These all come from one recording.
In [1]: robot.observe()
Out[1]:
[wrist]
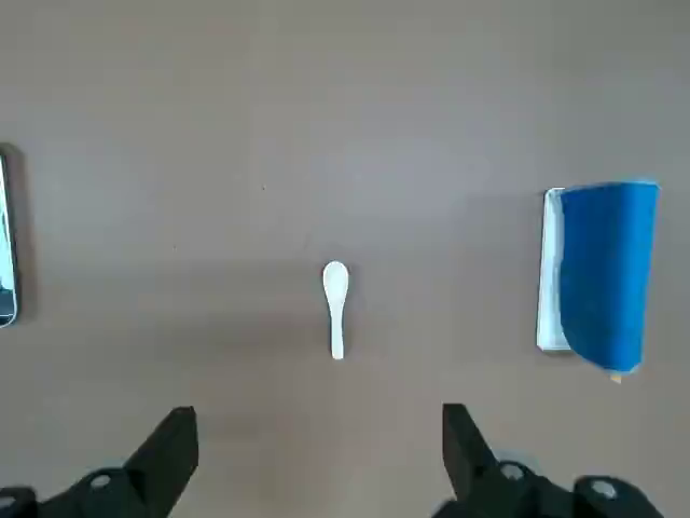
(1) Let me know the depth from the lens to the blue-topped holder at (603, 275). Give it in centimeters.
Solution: About 52.0 cm from the camera.
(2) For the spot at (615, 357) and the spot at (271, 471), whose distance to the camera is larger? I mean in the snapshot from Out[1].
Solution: The spot at (271, 471), I'd say.
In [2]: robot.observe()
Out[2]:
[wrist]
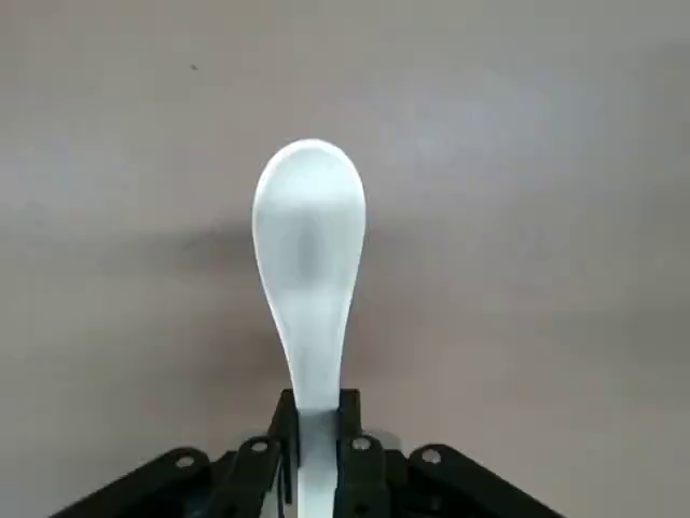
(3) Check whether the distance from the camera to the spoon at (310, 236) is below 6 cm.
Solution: No
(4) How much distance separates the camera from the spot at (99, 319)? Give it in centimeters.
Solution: It's about 31.0 cm away.
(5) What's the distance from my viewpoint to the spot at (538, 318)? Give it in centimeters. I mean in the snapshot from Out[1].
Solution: It's roughly 62.1 cm from the lens.
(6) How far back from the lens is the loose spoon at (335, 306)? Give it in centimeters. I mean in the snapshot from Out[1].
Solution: It's 60.4 cm away.
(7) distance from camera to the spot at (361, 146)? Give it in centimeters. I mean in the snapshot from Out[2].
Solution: 27.6 cm, roughly.
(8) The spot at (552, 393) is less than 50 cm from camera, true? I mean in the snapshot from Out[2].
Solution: Yes
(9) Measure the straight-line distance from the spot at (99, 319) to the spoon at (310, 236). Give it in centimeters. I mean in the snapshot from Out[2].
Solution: 24.8 cm or so.
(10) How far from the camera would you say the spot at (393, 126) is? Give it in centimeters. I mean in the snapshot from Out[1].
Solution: Around 59.2 cm.
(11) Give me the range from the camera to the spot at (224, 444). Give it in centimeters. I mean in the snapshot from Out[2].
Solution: The depth is 32.1 cm.
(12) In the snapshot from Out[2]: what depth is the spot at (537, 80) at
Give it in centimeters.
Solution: About 26.2 cm.
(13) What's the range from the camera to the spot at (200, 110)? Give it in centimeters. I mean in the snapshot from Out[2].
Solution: I'd say 28.0 cm.
